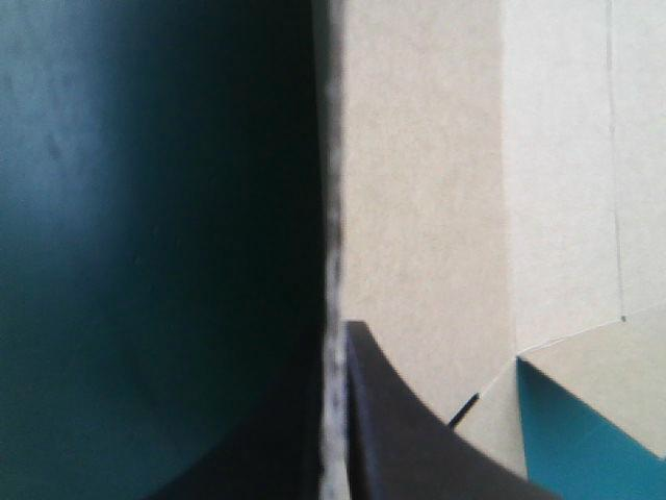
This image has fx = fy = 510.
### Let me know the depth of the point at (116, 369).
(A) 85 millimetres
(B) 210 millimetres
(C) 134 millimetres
(B) 210 millimetres

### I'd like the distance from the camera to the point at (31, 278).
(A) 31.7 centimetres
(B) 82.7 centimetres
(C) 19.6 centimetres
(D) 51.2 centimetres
(C) 19.6 centimetres

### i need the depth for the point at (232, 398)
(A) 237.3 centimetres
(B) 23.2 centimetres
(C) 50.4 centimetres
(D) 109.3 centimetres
(B) 23.2 centimetres

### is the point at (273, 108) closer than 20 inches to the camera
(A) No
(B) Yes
(B) Yes

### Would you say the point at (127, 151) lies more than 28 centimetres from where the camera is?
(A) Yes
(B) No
(B) No

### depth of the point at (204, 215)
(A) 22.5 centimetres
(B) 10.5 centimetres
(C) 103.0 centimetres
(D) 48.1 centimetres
(A) 22.5 centimetres

